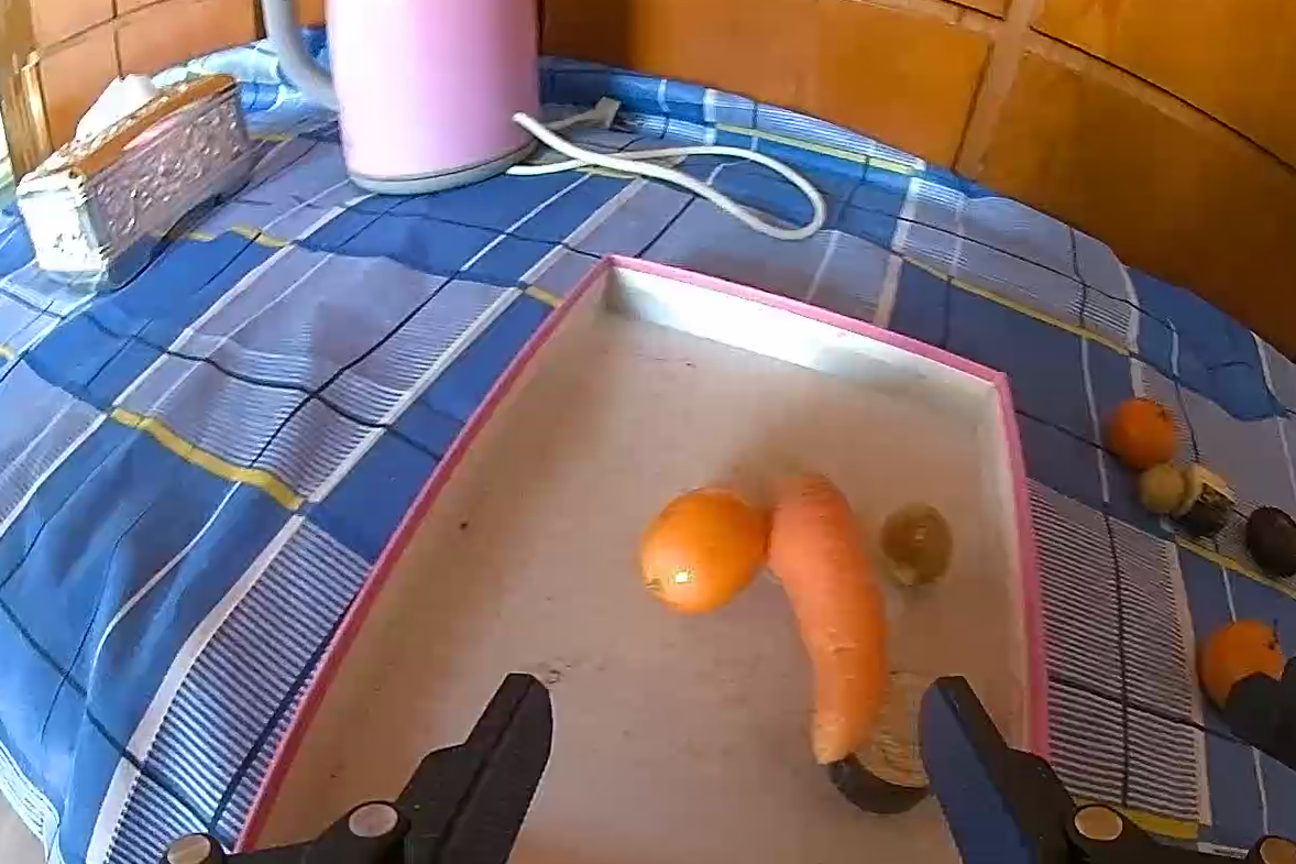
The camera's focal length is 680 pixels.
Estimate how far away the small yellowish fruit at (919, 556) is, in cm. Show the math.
Physical span ≈ 2.8 cm
Opposite edges: (909, 505), (925, 585)
Span in the image = sqrt((925 - 909)^2 + (585 - 505)^2) = 82 px
Depth = focal length * physical span / span in the image = 680 * 2.8 / 82 = 23.2 cm
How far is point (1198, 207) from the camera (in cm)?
42.6
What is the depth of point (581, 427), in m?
0.25
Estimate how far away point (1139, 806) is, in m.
0.19
